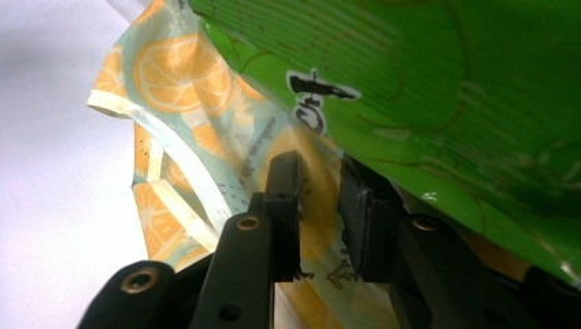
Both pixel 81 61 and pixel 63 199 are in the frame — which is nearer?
pixel 63 199

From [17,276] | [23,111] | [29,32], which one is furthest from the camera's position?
[29,32]

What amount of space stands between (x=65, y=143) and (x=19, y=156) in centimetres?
3.1

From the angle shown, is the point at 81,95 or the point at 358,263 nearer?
the point at 358,263

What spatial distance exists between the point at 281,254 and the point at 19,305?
16.0cm

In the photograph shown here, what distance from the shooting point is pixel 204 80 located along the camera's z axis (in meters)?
0.12

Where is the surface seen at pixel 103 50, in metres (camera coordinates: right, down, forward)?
(-0.154, -0.096, 0.245)

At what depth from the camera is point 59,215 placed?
173 millimetres

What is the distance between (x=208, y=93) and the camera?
117 millimetres

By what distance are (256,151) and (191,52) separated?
0.05 m

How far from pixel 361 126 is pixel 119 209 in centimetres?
16.0

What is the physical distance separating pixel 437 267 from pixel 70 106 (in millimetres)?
256

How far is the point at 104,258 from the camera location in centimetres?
15.7

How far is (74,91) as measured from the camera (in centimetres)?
22.5

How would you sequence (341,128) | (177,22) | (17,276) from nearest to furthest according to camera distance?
(341,128) → (177,22) → (17,276)

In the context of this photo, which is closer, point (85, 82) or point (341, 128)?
point (341, 128)

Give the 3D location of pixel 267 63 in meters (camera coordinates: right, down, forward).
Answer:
(-0.005, -0.022, 0.065)

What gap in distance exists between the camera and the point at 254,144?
0.339 feet

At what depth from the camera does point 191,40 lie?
0.12 metres

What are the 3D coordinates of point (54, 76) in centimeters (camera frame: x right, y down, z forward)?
(-18.9, -7.2, 23.7)

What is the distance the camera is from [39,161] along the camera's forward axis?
19.6cm

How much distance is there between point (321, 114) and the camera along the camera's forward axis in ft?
0.21

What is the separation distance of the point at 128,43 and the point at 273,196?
0.08 m
